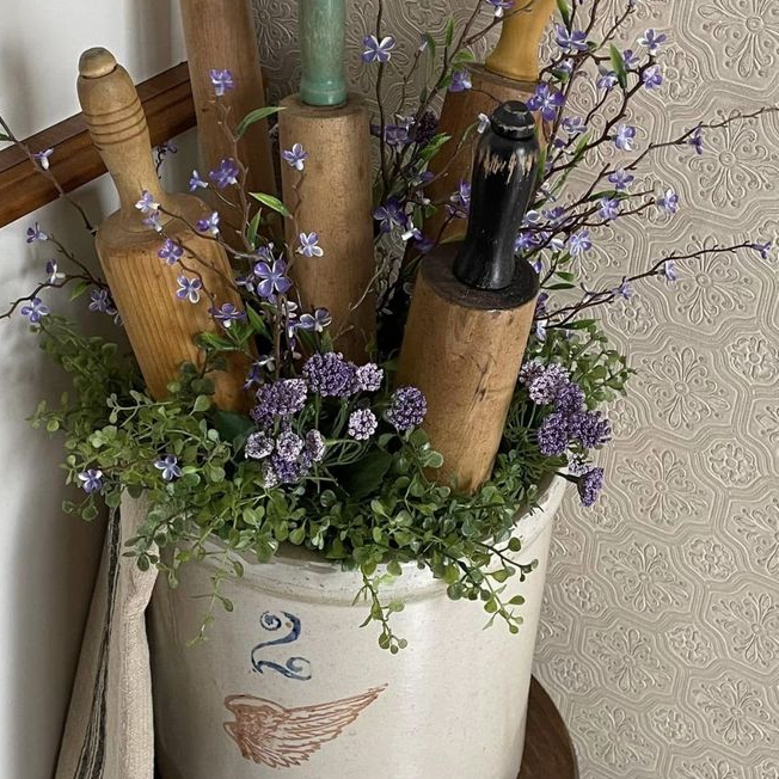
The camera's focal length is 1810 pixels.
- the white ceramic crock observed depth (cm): 115.9
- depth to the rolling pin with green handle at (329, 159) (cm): 112.4
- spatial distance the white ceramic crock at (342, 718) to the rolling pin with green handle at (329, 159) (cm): 35.8
